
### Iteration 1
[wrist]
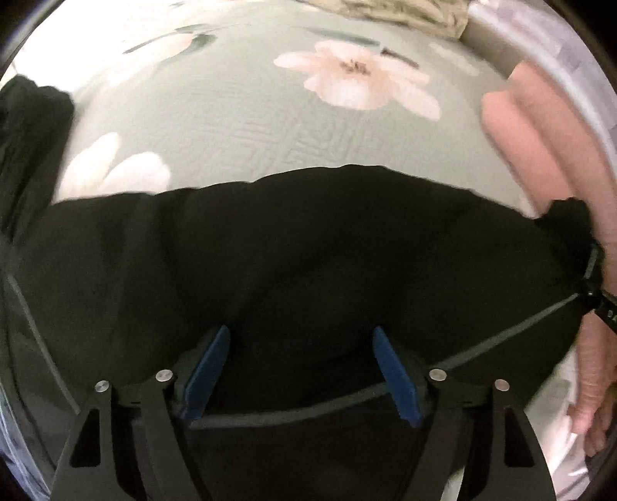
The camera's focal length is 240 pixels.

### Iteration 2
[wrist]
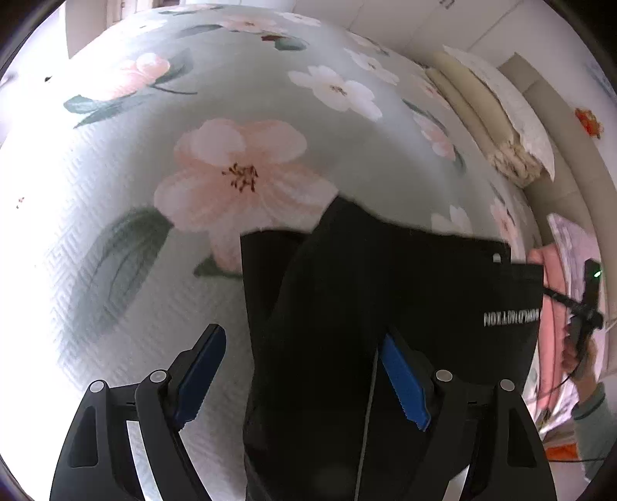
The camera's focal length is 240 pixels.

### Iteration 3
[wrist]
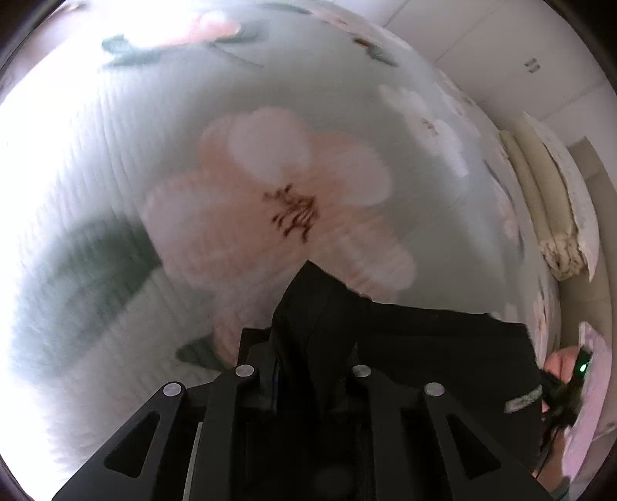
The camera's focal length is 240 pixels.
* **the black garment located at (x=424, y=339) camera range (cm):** 16.2
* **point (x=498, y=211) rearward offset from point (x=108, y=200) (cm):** 21.7
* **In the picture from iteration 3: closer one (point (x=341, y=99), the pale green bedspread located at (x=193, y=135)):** pale green bedspread located at (x=193, y=135)
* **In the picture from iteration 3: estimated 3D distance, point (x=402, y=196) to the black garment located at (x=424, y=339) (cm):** 12.6
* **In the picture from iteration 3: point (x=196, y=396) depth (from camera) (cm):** 6.8
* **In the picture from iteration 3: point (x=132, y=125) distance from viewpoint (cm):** 11.7
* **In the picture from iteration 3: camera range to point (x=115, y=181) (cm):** 10.7
